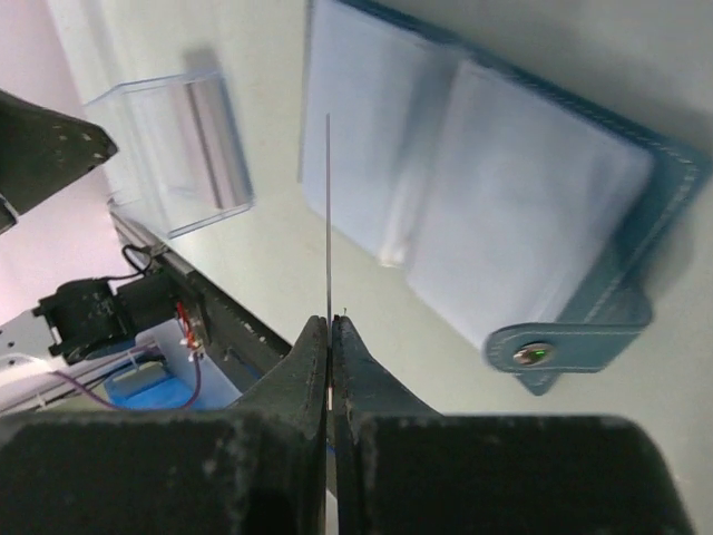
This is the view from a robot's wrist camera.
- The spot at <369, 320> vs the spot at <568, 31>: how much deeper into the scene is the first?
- about 13.6 centimetres
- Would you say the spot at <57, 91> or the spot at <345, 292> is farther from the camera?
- the spot at <57, 91>
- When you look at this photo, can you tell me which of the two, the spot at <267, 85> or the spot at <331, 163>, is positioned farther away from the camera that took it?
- the spot at <267, 85>
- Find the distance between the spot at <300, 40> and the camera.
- about 22.2 centimetres
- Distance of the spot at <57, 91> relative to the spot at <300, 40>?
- about 65.3 centimetres
